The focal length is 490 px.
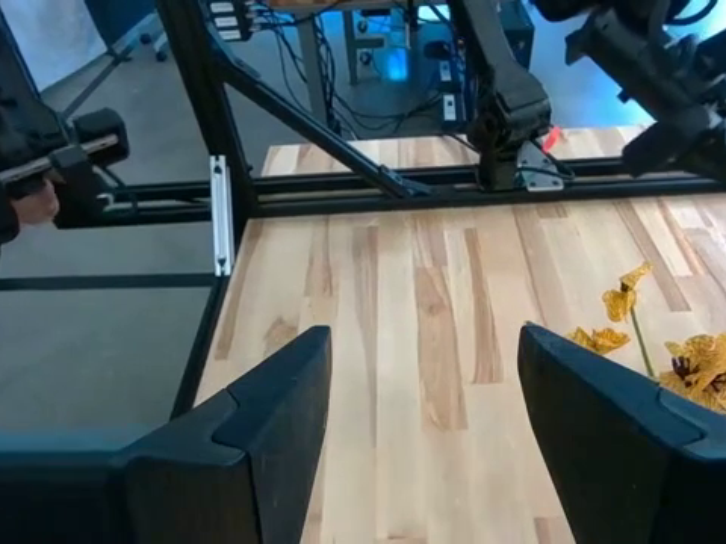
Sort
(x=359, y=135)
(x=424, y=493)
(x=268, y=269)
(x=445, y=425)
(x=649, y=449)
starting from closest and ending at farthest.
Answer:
1. (x=649, y=449)
2. (x=424, y=493)
3. (x=445, y=425)
4. (x=268, y=269)
5. (x=359, y=135)

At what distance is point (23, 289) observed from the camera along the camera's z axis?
6.372 feet

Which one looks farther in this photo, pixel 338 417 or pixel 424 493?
pixel 338 417

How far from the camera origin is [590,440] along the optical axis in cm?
7.6

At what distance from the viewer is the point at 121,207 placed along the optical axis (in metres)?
0.753

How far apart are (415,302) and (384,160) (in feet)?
0.982

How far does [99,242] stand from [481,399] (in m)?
2.039

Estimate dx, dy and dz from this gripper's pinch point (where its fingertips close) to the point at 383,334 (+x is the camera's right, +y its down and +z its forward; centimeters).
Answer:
(0.7, 5.2, 44.1)

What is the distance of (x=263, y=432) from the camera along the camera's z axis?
0.204ft

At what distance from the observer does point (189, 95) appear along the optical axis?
587 mm

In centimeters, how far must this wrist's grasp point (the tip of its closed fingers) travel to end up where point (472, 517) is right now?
36.3

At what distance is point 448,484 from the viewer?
0.429m

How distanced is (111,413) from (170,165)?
133.0 centimetres

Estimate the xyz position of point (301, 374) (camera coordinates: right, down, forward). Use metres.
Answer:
(-0.010, 0.016, 0.080)

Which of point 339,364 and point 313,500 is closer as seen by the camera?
point 313,500

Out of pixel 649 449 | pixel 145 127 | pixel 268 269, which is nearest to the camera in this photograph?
pixel 649 449

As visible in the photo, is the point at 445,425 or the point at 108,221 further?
the point at 108,221

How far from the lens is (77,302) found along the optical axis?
1.857 m

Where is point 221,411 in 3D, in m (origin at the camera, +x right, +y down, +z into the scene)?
(-0.019, 0.019, 0.067)

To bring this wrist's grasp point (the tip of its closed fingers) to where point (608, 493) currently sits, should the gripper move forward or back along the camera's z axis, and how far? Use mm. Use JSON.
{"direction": "back", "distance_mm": 37}

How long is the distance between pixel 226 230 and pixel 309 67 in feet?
3.889

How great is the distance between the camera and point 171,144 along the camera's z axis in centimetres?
257.9

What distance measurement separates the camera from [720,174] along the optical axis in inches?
15.33

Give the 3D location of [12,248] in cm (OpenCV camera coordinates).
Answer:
(-147.1, -9.9, 213.6)

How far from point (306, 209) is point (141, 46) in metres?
3.544

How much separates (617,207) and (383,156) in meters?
0.359

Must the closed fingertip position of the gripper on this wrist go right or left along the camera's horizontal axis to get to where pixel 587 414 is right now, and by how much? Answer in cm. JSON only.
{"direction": "right", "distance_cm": 1.9}
